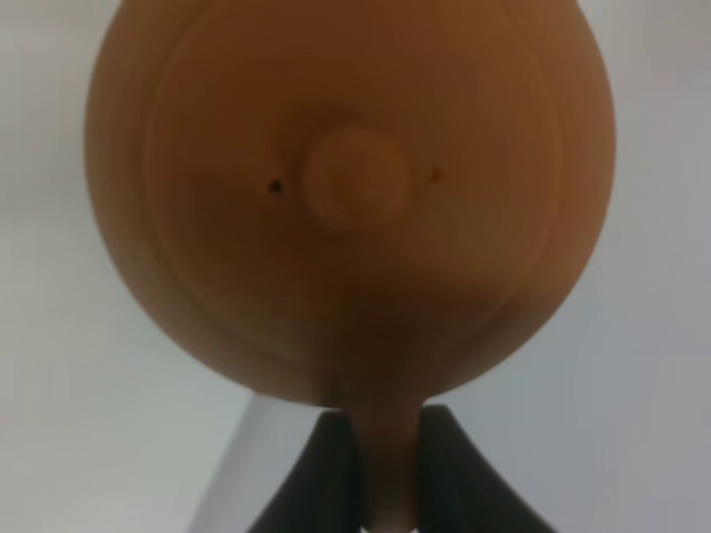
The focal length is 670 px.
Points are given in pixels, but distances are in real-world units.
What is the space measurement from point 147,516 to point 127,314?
19.2cm

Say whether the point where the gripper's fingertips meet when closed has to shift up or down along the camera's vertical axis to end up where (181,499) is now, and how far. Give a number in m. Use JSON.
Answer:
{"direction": "down", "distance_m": 0.115}

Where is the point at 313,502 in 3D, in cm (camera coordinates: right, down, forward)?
(-0.6, 3.0, 8.6)

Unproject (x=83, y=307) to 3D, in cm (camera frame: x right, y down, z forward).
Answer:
(-9.9, 1.4, 24.6)

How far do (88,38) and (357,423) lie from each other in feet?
0.42

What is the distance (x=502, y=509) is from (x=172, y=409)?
28.5cm

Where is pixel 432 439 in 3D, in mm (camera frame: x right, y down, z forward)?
(11, 26, 102)

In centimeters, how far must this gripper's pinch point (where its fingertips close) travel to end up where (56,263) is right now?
14.7

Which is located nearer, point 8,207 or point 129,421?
point 8,207

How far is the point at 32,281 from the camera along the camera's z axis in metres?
0.22

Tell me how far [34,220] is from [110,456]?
6.42 inches

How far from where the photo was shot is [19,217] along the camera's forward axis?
0.20m

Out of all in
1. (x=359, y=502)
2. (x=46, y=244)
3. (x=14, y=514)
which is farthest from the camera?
(x=14, y=514)

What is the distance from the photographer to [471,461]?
9.4 centimetres

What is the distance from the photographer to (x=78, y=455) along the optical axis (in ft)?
1.01

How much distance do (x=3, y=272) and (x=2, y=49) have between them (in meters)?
0.07

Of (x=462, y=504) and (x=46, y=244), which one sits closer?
(x=462, y=504)

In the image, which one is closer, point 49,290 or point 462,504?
point 462,504

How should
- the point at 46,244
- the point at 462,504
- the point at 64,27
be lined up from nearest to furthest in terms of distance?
the point at 462,504
the point at 64,27
the point at 46,244

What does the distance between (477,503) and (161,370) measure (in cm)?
25.1

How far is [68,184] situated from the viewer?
205 millimetres

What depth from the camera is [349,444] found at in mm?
102

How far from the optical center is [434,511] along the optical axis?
0.310 ft

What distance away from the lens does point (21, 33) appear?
0.17 metres

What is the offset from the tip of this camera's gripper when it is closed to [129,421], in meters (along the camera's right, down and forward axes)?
(-0.110, 0.043, 0.200)

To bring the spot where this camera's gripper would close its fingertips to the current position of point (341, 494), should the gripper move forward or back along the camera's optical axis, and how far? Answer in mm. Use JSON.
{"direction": "back", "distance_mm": 32}

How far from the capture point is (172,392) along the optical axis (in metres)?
0.33
